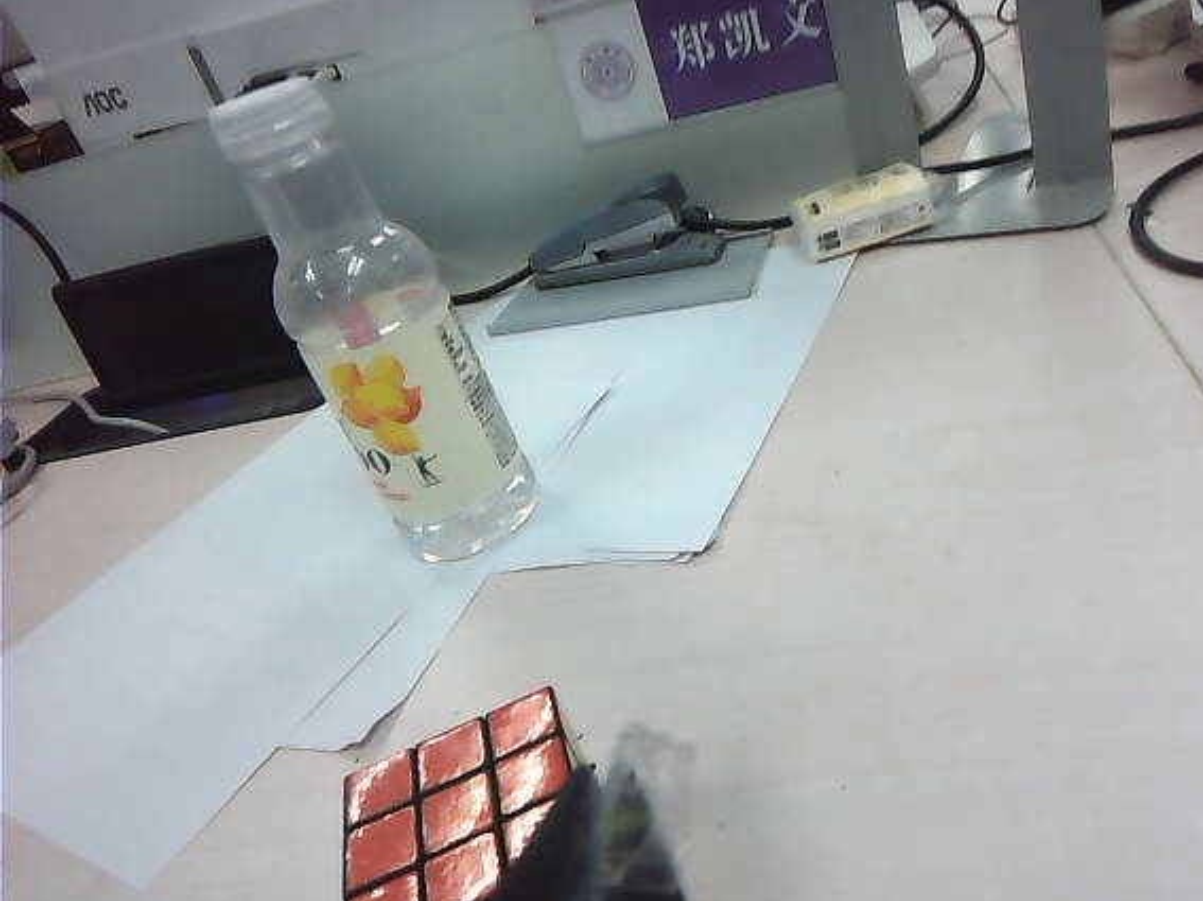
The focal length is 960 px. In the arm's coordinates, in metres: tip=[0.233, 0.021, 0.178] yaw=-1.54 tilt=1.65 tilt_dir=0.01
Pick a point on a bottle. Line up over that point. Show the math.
Bottle: pixel (361, 291)
Going straight down, the gripper lands: below the image
Offset right in the image ≈ -0.131 m
Offset up in the image ≈ 0.273 m
Image right, in the arm's axes = (cos(yaw), sin(yaw)) = (cos(-1.54), sin(-1.54)) = (0.031, -1.000)
Image up, in the arm's axes = (-sin(yaw), cos(yaw)) = (1.000, 0.031)
Move = offset right · image right + offset up · image up = -0.131 · (0.031, -1.000) + 0.273 · (1.000, 0.031) = (0.269, 0.139) m
Target = tip + move = (0.233, 0.021) + (0.269, 0.139) = (0.502, 0.160) m
Length of the move = √(0.269² + 0.139²) = 0.303 m
Lined up to begin with (within 0.02 m)? 0.303 ≥ 0.02, so no
